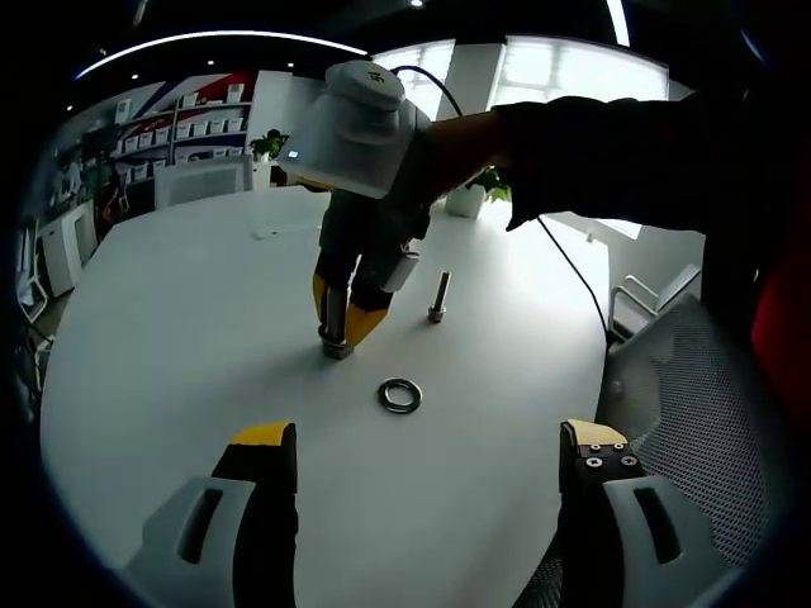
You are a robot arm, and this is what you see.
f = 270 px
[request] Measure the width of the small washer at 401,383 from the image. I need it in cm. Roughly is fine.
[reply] 4
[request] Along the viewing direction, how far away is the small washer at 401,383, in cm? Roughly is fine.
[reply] 22
